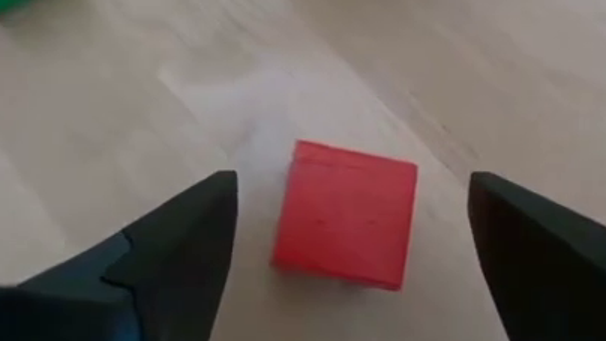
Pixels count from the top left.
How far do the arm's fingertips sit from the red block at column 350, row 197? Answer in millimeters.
4
